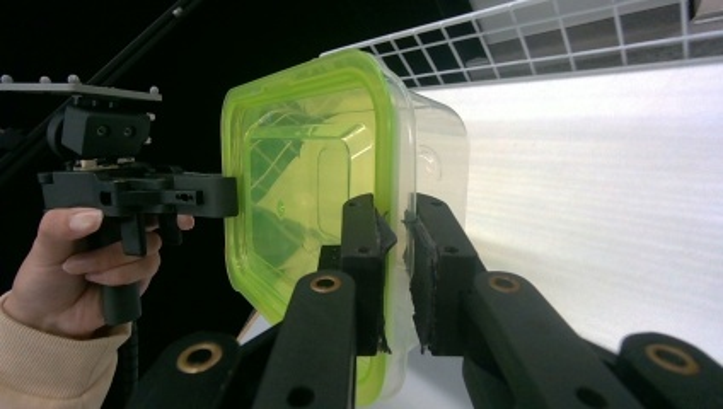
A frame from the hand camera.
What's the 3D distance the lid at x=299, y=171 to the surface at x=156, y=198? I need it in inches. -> 3.6
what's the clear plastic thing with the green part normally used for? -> storing food or small items
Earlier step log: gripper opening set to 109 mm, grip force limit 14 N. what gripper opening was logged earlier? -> 109 mm
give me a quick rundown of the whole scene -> A clear plastic container with a translucent green lid is in the middle, with black gripper jaws at its edge. On the left, a hand in a beige sleeve holds another black gripper device up to it. There's a white wire grid along the top, a bright white surface on the right and a dark background on the left.
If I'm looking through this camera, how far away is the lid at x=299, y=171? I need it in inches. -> 7.7
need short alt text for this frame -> Black grippers at a green-and-clear plastic container
